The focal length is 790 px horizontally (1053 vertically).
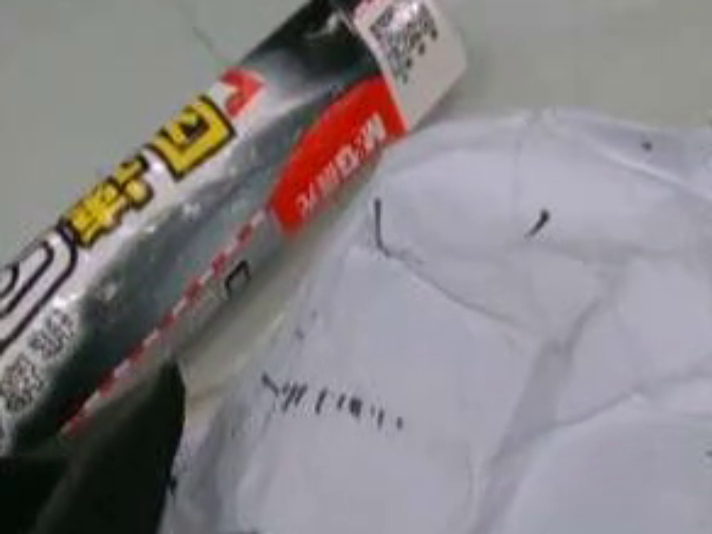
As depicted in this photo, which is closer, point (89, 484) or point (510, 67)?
point (89, 484)

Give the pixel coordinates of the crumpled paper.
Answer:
[571,454]

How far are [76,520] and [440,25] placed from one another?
0.150m

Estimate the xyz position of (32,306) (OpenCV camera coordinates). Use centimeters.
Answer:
(-6.8, 0.7, 17.6)

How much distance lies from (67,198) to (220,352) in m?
0.072

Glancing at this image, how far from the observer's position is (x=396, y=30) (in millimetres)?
209

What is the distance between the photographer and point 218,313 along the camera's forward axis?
0.190 metres

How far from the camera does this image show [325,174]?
19.9 centimetres

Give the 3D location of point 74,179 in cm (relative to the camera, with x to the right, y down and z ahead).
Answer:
(-7.8, -1.8, 23.3)

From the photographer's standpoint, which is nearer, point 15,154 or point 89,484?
point 89,484

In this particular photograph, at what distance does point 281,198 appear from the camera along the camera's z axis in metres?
0.194

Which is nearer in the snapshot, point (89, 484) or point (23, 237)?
point (89, 484)

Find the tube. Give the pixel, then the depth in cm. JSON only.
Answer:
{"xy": [106, 332], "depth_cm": 17.7}

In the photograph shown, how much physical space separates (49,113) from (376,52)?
0.361ft

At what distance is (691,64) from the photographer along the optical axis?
0.192 m

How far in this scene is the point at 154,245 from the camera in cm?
18.3

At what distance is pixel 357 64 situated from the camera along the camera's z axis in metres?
0.205

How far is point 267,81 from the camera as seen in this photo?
0.656ft

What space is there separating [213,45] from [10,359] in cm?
10.8
